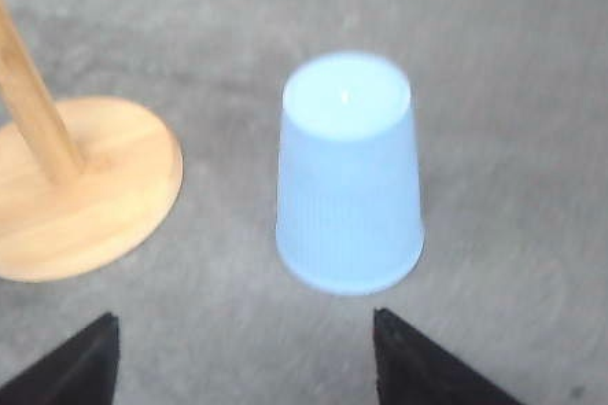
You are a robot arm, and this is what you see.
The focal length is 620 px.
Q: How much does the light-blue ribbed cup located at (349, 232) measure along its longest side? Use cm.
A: 12.6
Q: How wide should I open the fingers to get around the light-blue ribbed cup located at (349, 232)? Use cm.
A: 6.6
